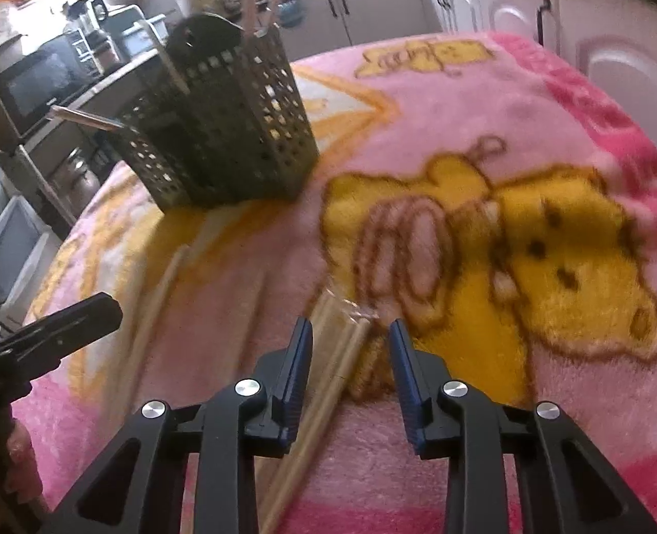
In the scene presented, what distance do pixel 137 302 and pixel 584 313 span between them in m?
0.307

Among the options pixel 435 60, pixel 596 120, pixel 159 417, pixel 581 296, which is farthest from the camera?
pixel 435 60

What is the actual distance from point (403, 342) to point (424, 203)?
11.3 centimetres

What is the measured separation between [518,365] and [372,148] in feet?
0.653

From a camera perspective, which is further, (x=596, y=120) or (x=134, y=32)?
(x=134, y=32)

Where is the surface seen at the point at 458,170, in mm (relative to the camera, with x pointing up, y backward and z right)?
(67, -199, 90)

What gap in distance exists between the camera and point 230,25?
19.2 centimetres

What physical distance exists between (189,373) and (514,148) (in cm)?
27.3

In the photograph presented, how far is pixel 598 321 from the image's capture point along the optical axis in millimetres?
109

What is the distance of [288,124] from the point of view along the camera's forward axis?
0.723ft

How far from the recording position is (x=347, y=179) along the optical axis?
231 mm

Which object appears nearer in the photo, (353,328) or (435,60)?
(353,328)

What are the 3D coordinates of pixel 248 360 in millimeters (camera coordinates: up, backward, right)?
(-51, -164, -44)

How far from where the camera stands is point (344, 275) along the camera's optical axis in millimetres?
179

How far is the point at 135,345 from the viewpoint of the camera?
200 mm

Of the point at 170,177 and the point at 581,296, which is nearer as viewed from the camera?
the point at 581,296

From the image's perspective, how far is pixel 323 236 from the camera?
0.202 m

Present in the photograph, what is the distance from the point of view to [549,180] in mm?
165

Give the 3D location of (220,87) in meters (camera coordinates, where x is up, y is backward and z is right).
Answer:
(0.113, -0.170, -0.072)

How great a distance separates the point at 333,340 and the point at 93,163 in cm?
154.1

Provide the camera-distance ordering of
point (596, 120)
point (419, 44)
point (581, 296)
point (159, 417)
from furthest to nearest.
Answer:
point (419, 44)
point (596, 120)
point (581, 296)
point (159, 417)

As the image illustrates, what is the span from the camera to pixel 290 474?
0.119m

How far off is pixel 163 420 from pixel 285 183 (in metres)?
0.190
